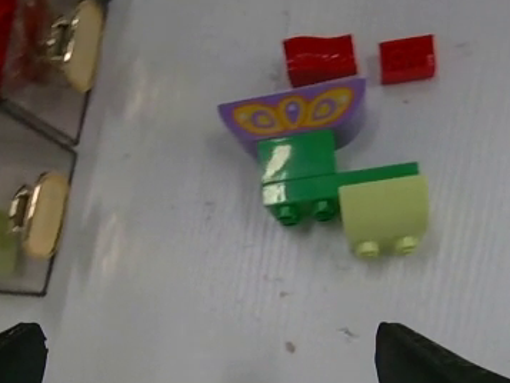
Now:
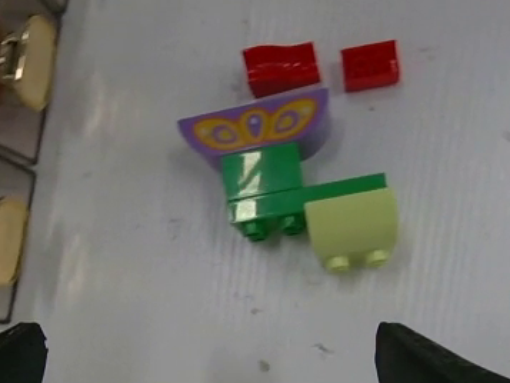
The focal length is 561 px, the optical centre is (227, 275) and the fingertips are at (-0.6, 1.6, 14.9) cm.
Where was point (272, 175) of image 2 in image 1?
[307, 160]
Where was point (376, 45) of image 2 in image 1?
[413, 39]
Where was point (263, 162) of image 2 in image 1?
[299, 148]
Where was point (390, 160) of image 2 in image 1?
[423, 151]
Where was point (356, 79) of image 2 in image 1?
[392, 71]
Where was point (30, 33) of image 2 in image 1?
[80, 17]
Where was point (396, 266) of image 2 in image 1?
[424, 255]
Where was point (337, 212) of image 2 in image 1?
[370, 197]
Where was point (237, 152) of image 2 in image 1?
[274, 137]
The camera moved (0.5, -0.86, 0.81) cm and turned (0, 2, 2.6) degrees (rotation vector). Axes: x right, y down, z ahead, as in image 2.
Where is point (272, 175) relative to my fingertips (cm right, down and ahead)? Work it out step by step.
Match in image 1: (307, 160)
Lens distortion: small
Corrected for the turn = (307, 160) rotated by (0, -2, -2.6) degrees = (282, 157)
Shift in y = 157 − 175 = -18 px
Pixels from centre = 157 − 275 = -118 px
Depth = (focal length × move down − pixels from centre × move ahead) ÷ shift = (561 × (-0.86) − (-118) × 0.81) ÷ (-18) = (-482.46 − (-95.58)) ÷ (-18) = -386.88 ÷ (-18) = 21.5 cm
Right of the camera = (x − centre x) × depth ÷ focal length = (272 − 227) × 21.5 ÷ 561 = 1.7 cm
Down from the camera = (y − centre y) × depth ÷ focal length = (175 − 275) × 21.5 ÷ 561 = -3.8 cm
Offset = (right, down, depth) − fingertips = (1.7, -3.8, 21.5) − (-0.6, 1.6, 14.9) = (2.3, -5.4, 6.6) cm
Would closing now pinch that exact spot? no
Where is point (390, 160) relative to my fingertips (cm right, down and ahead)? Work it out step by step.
Match in image 1: (423, 151)
Lens distortion: small
Corrected for the turn = (423, 151) rotated by (0, -2, -2.6) degrees = (396, 144)
Shift in y = 144 − 160 = -16 px
Pixels from centre = 144 − 275 = -131 px
Depth = (focal length × move down − pixels from centre × move ahead) ÷ shift = (561 × (-0.86) − (-131) × 0.81) ÷ (-16) = (-482.46 − (-106.11)) ÷ (-16) = -376.35 ÷ (-16) = 23.5 cm
Right of the camera = (x − centre x) × depth ÷ focal length = (390 − 227) × 23.5 ÷ 561 = 6.8 cm
Down from the camera = (y − centre y) × depth ÷ focal length = (160 − 275) × 23.5 ÷ 561 = -4.8 cm
Offset = (right, down, depth) − fingertips = (6.8, -4.8, 23.5) − (-0.6, 1.6, 14.9) = (7.4, -6.4, 8.6) cm
Would closing now pinch that exact spot? no
